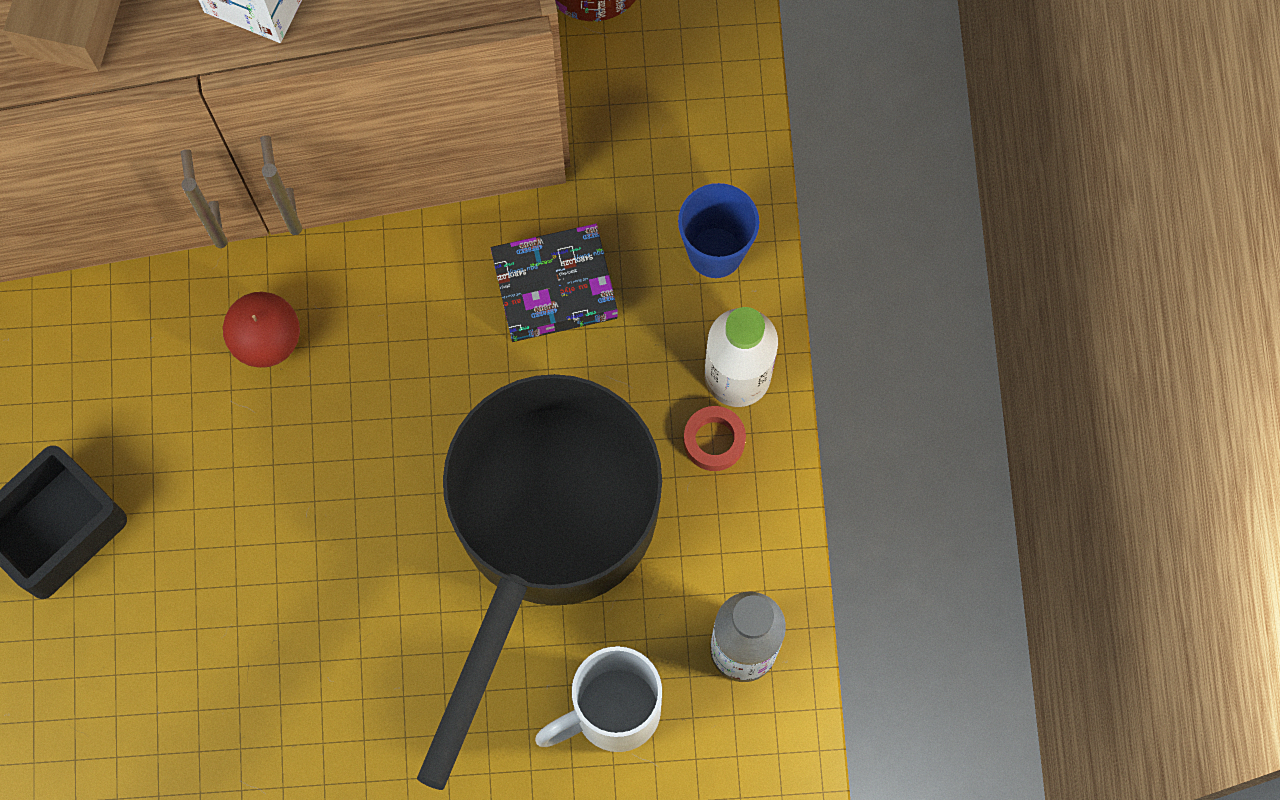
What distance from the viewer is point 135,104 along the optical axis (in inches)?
64.81

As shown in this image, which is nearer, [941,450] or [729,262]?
[729,262]

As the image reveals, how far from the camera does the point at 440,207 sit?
196.4 cm

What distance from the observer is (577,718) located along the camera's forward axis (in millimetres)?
1762

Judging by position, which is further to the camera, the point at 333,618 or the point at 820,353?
the point at 820,353

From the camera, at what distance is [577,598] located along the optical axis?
185.6cm

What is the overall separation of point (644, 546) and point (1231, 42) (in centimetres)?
58.5

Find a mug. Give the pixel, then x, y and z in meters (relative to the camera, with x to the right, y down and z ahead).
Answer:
(611,702), at (-0.023, 0.240, 1.857)

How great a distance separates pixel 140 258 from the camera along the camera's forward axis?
1953 millimetres

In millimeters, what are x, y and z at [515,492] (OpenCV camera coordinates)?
(-101, 75, 1899)

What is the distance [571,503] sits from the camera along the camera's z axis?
1897 millimetres

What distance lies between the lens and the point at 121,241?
1.904 meters

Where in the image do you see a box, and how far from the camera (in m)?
(554, 282), 1.916 m

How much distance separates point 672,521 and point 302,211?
1.296 feet

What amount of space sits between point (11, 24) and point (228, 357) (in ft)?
1.312

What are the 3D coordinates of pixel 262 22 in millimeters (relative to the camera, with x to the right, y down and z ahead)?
(-263, -263, 1630)

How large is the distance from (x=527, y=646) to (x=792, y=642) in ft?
0.697

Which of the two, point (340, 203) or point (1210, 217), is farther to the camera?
point (340, 203)

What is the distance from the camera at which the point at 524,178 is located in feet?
6.353
